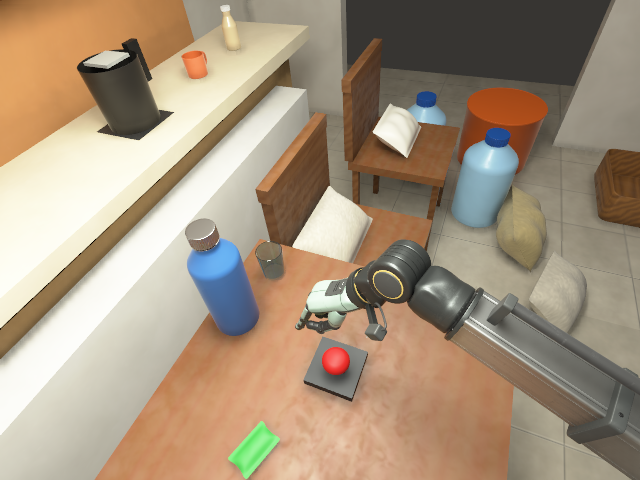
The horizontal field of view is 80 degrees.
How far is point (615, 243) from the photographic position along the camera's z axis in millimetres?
1963

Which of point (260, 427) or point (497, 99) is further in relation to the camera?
point (497, 99)

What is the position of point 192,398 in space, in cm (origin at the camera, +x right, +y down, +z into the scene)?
(-27.8, 34.5, 82.5)

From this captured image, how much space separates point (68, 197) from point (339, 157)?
1.829 metres

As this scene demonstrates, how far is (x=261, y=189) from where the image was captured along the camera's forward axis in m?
1.061

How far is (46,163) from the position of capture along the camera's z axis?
125.1cm

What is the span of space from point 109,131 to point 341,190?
1379 millimetres

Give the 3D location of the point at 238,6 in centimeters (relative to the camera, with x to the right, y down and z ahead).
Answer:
(-56.2, -161.0, 261.3)

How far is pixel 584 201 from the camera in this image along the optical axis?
218.7cm

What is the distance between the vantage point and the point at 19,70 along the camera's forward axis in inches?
55.72

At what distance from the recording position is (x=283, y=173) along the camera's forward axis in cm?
111.6

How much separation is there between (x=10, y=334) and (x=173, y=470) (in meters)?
0.666

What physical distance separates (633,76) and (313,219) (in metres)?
2.130

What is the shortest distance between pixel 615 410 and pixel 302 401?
555mm

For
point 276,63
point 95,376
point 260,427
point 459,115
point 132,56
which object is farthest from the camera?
point 459,115

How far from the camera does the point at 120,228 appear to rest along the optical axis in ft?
4.257

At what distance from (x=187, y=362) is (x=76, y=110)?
137.0 cm

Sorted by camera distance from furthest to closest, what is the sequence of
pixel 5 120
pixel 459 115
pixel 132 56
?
1. pixel 459 115
2. pixel 5 120
3. pixel 132 56

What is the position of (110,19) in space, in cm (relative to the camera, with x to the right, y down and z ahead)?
(-93.8, -98.8, 169.7)

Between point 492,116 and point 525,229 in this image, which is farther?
point 492,116

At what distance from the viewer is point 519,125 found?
6.895 feet

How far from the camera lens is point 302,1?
253.3 centimetres

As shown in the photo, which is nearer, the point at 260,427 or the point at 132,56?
the point at 260,427
